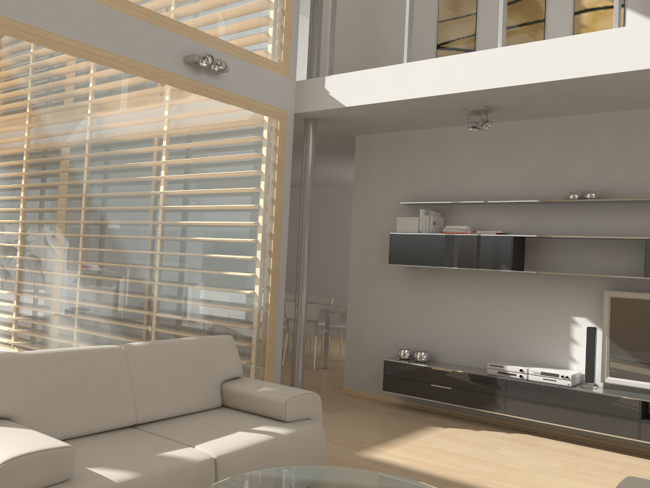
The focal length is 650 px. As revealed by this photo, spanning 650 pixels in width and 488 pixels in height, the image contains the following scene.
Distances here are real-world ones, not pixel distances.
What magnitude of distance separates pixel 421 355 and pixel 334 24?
124 inches

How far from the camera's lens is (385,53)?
6.67 meters

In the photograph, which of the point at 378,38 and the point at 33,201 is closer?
the point at 33,201

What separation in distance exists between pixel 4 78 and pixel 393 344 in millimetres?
4215

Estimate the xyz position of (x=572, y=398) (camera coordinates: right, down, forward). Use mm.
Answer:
(1942, 1214, 5133)

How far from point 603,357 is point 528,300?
2.51 feet

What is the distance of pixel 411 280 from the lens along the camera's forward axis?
20.9 feet

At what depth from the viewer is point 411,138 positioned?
644 centimetres

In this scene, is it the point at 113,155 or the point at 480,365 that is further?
the point at 480,365

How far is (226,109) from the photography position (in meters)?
5.22

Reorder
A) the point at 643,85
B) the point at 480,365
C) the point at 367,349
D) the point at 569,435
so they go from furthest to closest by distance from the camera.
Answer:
the point at 367,349 → the point at 480,365 → the point at 569,435 → the point at 643,85

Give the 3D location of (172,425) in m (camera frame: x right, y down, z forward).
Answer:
(-0.83, 0.99, 3.51)

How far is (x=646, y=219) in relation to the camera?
5.16m

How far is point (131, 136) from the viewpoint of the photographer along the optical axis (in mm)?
4489

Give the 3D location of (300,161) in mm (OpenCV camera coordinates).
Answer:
(-330, -1133, 8828)

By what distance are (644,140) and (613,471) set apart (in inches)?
100

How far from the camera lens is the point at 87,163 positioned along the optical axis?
4218mm

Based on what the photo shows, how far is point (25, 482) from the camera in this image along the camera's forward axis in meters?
2.44

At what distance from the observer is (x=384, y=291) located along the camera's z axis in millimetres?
6537

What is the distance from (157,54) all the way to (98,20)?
510 mm

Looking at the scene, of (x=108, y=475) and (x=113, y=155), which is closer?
(x=108, y=475)

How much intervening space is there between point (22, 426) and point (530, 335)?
4210 millimetres

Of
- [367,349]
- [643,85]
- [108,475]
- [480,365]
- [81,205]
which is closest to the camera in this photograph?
[108,475]
